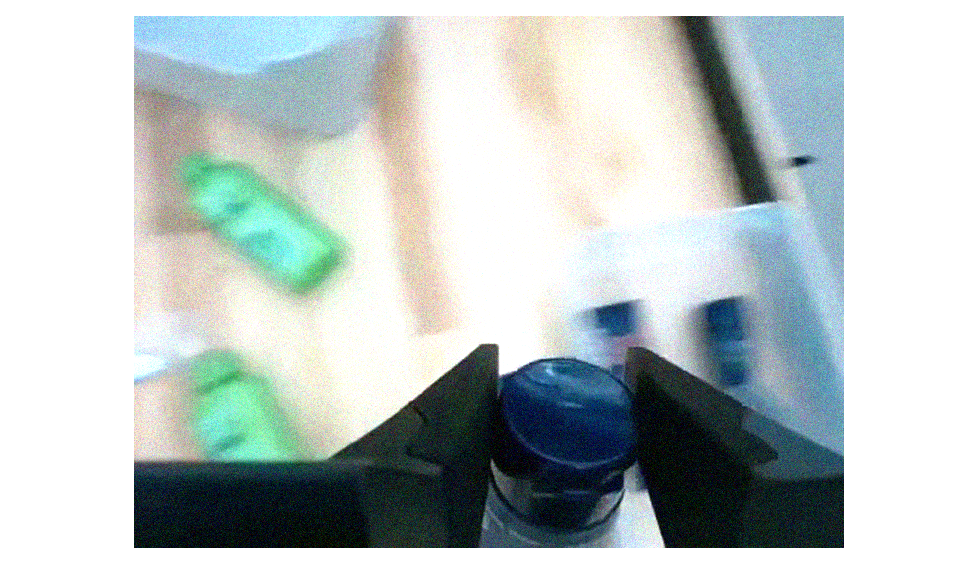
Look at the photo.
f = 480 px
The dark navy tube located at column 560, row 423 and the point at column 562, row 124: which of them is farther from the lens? point at column 562, row 124
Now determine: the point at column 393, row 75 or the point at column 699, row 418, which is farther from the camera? point at column 393, row 75
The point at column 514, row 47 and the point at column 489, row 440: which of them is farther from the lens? point at column 514, row 47
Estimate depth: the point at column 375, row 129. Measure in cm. 30.6
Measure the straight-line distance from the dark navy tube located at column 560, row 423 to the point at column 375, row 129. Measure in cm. 26.6
